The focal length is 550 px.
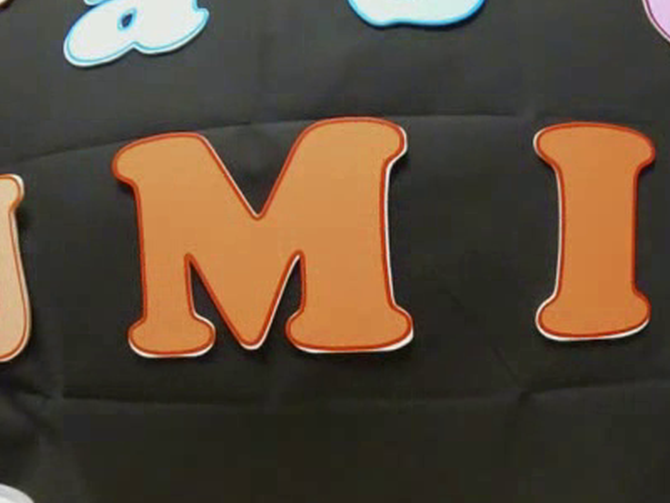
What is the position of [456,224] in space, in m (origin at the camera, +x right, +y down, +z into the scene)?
(0.131, -0.035, 0.568)

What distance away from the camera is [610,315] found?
1.824 ft

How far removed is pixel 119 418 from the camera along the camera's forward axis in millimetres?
580

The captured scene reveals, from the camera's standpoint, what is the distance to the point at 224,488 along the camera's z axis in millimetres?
575

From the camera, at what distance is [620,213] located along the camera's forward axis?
0.558 m

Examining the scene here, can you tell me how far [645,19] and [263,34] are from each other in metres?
0.486

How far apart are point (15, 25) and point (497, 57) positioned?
649mm

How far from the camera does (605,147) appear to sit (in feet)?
1.839

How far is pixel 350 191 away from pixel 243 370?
9.87 inches

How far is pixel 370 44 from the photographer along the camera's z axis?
1.900ft

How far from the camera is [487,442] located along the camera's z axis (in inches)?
22.12

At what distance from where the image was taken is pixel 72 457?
0.584m

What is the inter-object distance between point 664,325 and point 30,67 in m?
0.886

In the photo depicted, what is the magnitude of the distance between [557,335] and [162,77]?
570 millimetres

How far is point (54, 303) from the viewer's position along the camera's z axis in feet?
1.915

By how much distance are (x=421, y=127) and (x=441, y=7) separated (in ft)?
0.605

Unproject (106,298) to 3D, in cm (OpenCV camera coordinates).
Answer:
(-26.7, 5.4, 58.2)

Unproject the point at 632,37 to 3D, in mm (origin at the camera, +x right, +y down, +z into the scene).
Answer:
(367, -329, 559)
